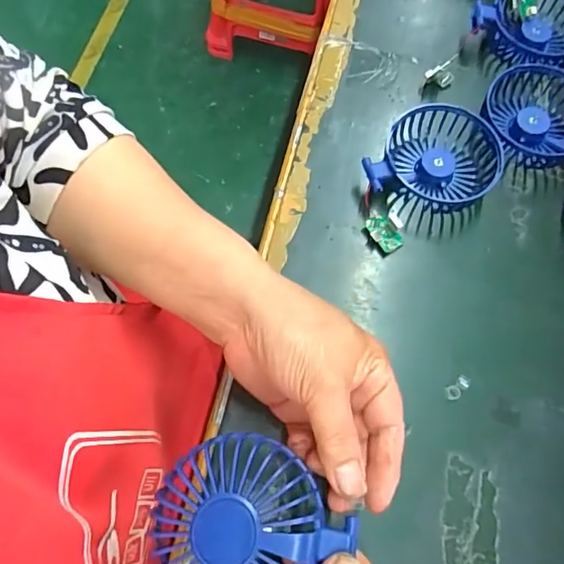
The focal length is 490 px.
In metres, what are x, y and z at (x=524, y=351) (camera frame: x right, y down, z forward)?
(0.174, 0.049, 0.354)

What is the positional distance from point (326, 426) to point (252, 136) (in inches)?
42.26

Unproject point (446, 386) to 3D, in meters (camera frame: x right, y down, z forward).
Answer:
(0.115, 0.072, 0.347)

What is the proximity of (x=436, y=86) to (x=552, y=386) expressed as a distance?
266 millimetres

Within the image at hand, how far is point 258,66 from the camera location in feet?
4.161

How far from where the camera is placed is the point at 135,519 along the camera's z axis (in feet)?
1.048

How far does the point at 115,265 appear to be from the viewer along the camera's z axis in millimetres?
307

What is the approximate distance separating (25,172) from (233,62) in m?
1.119

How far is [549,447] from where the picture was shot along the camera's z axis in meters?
0.332

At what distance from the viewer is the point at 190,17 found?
50.31 inches

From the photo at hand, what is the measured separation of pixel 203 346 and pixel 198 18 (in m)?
1.138

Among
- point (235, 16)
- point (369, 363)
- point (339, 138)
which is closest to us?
point (369, 363)

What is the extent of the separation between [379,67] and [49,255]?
1.062ft

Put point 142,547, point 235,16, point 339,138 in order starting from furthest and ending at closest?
1. point 235,16
2. point 339,138
3. point 142,547

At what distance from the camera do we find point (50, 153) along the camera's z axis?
0.290m

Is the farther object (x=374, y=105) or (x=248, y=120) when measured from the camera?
(x=248, y=120)

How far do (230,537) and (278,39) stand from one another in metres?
1.180

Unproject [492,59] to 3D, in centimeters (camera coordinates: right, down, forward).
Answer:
(19.5, -20.6, 44.5)

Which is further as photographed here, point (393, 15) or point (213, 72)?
point (213, 72)

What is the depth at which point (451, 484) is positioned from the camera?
1.072ft

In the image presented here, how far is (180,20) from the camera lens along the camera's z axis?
1.288 meters

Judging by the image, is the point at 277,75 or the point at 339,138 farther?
the point at 277,75

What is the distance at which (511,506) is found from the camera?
32.0cm
